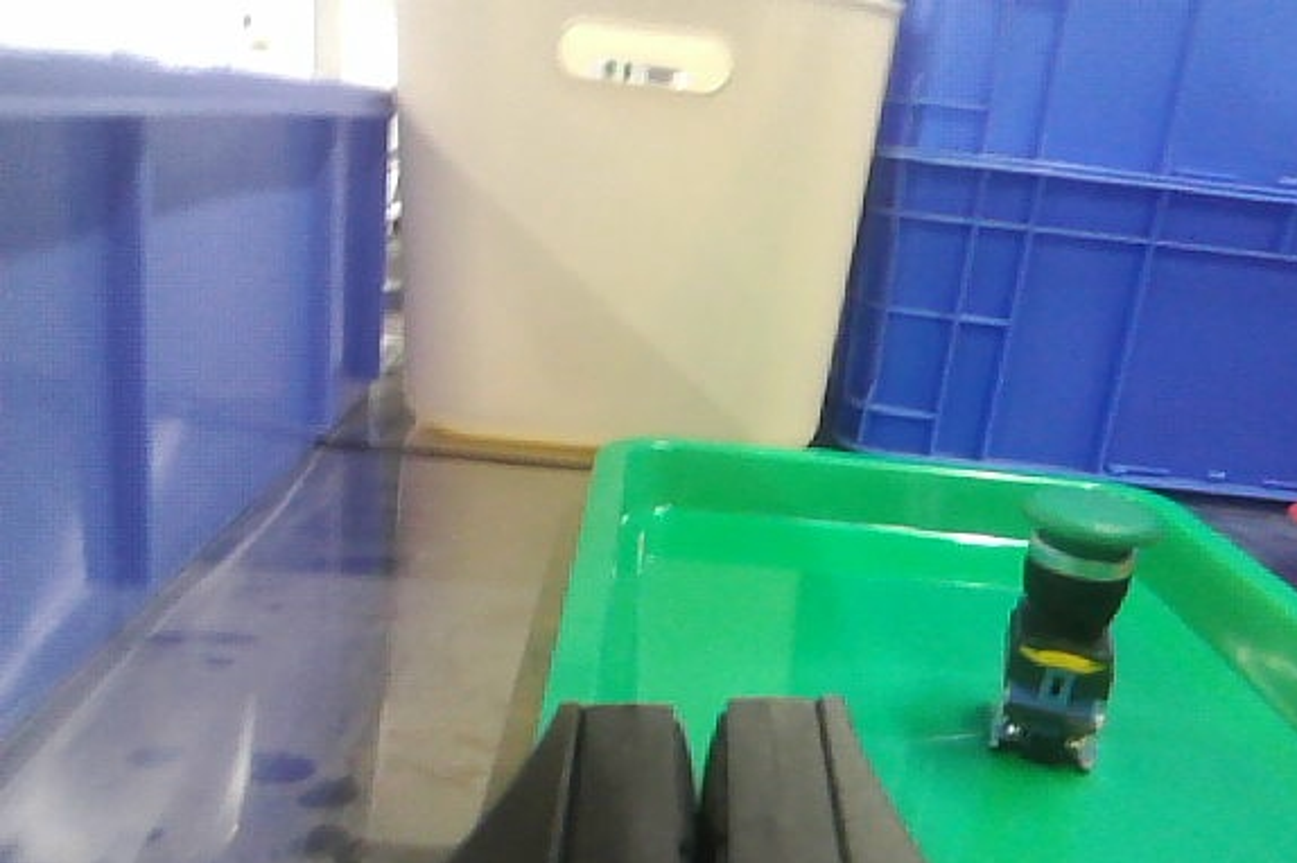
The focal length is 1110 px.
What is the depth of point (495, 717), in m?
0.320
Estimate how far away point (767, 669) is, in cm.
36.8
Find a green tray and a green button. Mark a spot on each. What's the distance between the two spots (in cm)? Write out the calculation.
Green tray: pixel (791, 678), depth ~ 36.2 cm
Green button: pixel (1072, 633), depth ~ 31.3 cm
Gap across the image ~ 7.7 cm
Depth gap = 36.2 - 31.3 = 4.9 cm
Straight-line distance = sqrt(gap across the image**2 + depth gap**2) = sqrt(7.7**2 + 4.9**2) = 9.1 cm
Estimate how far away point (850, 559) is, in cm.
47.4
